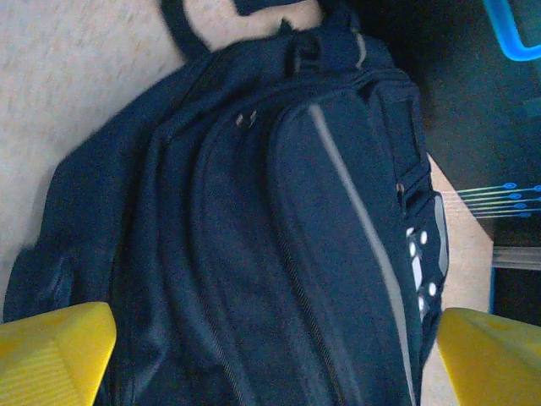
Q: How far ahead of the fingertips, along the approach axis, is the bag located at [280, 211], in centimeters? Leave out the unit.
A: 7
